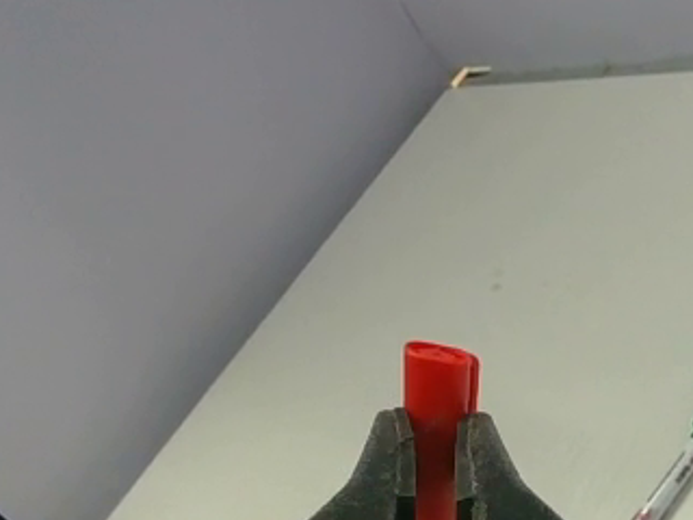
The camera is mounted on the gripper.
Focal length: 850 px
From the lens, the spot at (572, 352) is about 48.9 cm away.
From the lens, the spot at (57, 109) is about 66.8 cm away.
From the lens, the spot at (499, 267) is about 58.9 cm away.
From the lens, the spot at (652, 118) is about 60.0 cm away.
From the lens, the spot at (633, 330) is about 47.1 cm away.
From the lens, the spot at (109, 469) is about 71.9 cm away.
